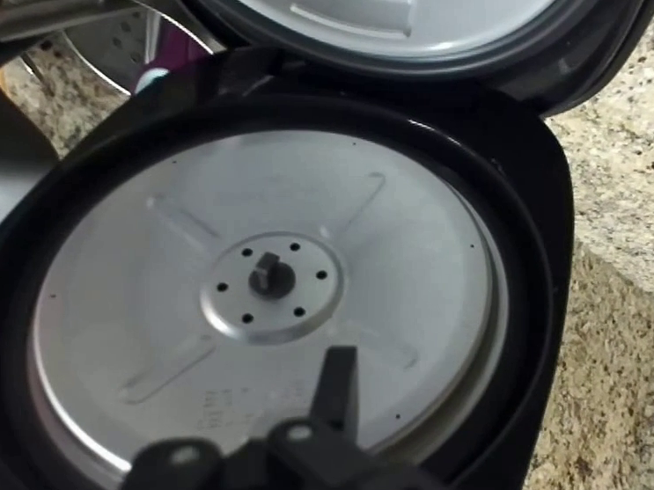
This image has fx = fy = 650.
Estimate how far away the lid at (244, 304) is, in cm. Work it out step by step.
Physical span ≈ 17.7 cm
Endpoints: (32, 323), (504, 281)
Span in the image = √((504 − 32)² + (323 − 281)²) = 474 px
Depth = focal length × physical span ÷ span in the image = 650 × 17.7 ÷ 474 = 24.3 cm
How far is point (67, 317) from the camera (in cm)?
23.8
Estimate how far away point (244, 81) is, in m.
0.320
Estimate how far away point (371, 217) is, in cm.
27.5
